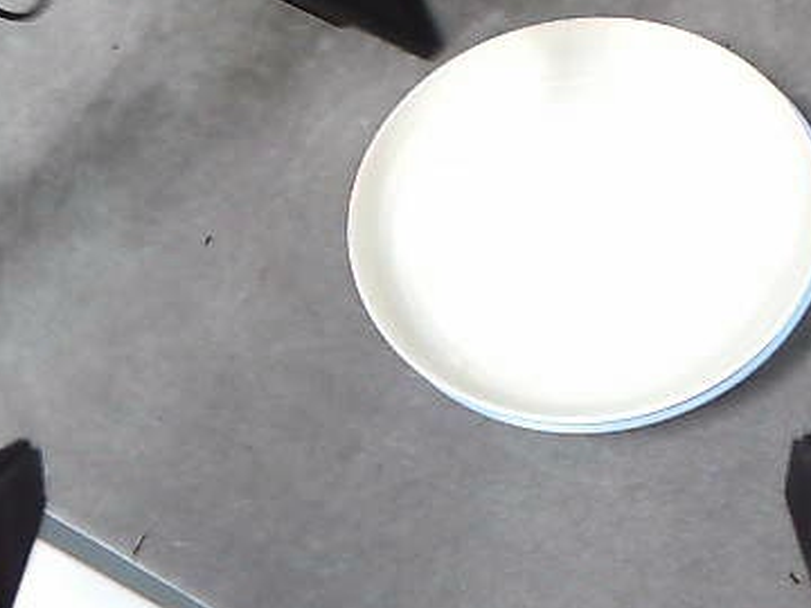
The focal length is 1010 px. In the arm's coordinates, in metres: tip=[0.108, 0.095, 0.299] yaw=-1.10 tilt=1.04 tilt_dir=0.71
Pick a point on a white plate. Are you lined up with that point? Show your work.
White plate: pixel (591, 217)
Going straight down, the gripper lands: below the image
Offset right in the image ≈ -0.018 m
Offset up in the image ≈ 0.226 m
Image right, in the arm's axes = (cos(yaw), sin(yaw)) = (cos(-1.10), sin(-1.10)) = (0.454, -0.891)
Image up, in the arm's axes = (-sin(yaw), cos(yaw)) = (0.891, 0.454)
Move = offset right × image right + offset up × image up = -0.018 × (0.454, -0.891) + 0.226 × (0.891, 0.454) = (0.193, 0.119) m
Goal = tip + move = (0.108, 0.095) + (0.193, 0.119) = (0.301, 0.214) m
Length of the move = √(0.193² + 0.119²) = 0.227 m
Lined up (within 0.02 m)? 0.227 ≥ 0.02, so no
